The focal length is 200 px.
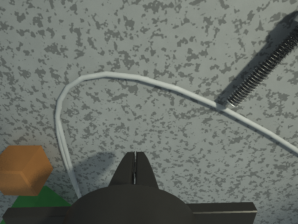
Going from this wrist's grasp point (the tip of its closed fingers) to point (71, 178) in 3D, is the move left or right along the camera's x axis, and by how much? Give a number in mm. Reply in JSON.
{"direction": "left", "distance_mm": 72}

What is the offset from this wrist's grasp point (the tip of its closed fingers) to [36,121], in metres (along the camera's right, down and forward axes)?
(-0.090, -0.026, 0.027)

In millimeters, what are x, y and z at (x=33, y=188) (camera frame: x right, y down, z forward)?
(-104, 69, 182)

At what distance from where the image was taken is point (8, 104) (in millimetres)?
171

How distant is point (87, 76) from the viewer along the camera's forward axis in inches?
5.75

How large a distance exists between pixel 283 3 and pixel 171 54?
0.068 m

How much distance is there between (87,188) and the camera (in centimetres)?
23.0

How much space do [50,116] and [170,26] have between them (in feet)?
0.405

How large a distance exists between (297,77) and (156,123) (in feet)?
0.345

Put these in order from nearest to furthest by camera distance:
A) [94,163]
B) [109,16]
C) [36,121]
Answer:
[109,16], [36,121], [94,163]

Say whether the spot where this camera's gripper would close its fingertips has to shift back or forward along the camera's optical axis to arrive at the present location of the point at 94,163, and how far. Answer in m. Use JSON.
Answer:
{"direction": "forward", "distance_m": 0.053}

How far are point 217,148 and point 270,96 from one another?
6.1 centimetres

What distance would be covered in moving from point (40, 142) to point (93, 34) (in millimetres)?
121

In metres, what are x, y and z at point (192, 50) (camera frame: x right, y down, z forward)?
(0.029, -0.041, 0.133)

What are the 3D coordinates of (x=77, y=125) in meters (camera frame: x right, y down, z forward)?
(-0.063, 0.011, 0.178)

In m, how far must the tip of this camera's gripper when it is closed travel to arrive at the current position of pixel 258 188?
0.139

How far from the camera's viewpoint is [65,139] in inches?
7.36

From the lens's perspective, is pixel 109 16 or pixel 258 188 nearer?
pixel 109 16

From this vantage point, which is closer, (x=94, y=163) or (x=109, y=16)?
(x=109, y=16)

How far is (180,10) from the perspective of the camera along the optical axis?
121 millimetres

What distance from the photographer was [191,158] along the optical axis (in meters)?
0.190

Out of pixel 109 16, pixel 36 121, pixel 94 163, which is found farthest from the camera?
pixel 94 163

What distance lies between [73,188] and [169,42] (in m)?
0.194

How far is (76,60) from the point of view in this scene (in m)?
0.144

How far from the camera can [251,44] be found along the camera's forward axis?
0.128 metres

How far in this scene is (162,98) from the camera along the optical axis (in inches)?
6.14
